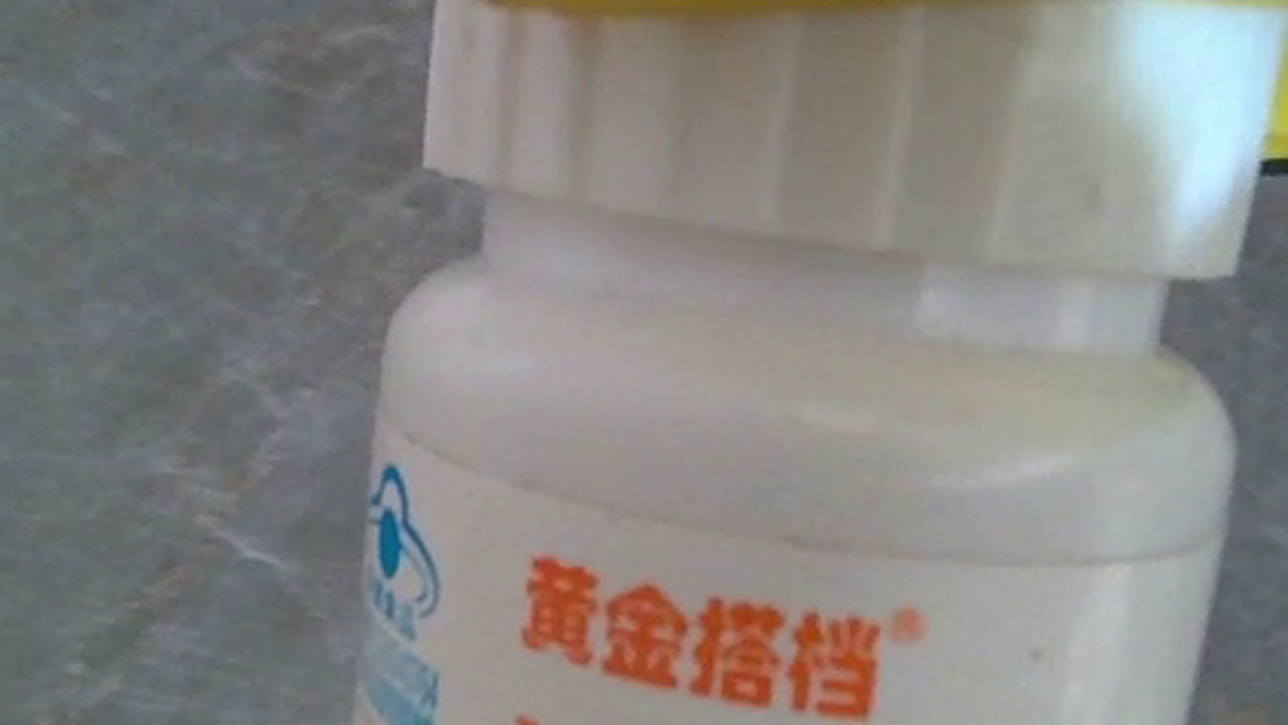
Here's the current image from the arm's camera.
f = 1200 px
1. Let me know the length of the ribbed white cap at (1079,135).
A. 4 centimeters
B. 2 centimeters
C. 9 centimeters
A.
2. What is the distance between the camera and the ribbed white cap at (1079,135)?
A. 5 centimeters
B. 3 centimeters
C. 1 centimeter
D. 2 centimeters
A.
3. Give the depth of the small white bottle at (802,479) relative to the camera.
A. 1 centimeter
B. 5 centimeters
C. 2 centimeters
B.
